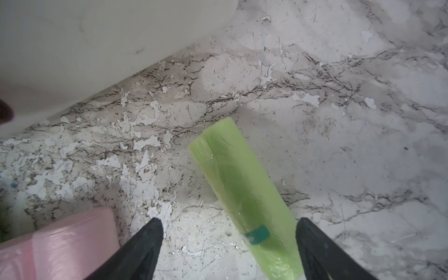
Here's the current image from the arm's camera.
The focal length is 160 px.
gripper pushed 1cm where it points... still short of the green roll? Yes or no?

Yes.

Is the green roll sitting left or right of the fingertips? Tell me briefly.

Pretty sure it's right.

